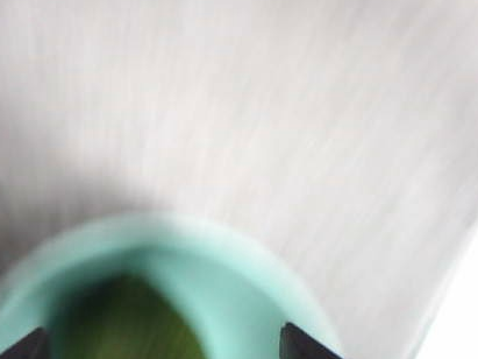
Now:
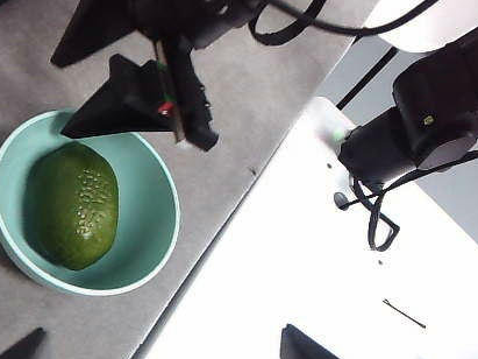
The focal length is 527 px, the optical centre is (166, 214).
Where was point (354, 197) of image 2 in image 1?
out of view
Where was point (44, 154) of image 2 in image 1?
[72, 294]
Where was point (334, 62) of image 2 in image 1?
out of view
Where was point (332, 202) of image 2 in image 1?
out of view
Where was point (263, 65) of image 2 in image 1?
out of view
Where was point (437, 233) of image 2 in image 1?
out of view
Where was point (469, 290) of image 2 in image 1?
out of view
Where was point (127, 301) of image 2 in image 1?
out of view
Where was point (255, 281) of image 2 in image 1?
out of view
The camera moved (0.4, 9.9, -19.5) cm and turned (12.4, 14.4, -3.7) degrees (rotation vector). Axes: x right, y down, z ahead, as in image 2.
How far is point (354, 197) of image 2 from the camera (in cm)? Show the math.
Same point in image 1: out of view, so can't triangulate
Depth by eye ≈ 53.8 cm
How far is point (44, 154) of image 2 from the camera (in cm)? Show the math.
Same point in image 1: (72, 294)
Lens distortion: small
With the camera's turn undone = (72, 294) rotated by (-12.4, -14.4, 3.7) degrees = (-96, 418)
Disparity in y = 418 - 154 = 264 px
Pixels from centre = 418 - 214 = 204 px
Depth = (focal length × move down - pixels from centre × move ahead) / disparity = (527 × 9.9 - 204 × (-19.5)) / 264 = (5217.3 - (-3978)) / 264 = 9195.3 / 264 = 34.8 cm
